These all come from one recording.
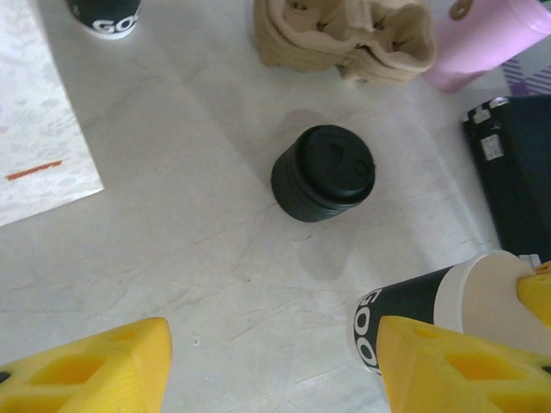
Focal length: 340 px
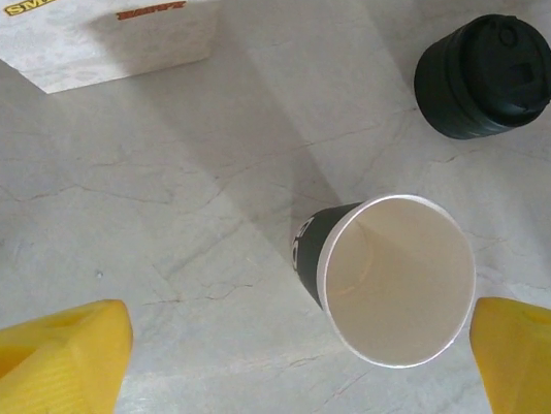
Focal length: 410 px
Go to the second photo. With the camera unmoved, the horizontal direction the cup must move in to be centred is left.
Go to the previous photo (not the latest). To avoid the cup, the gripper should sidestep right.
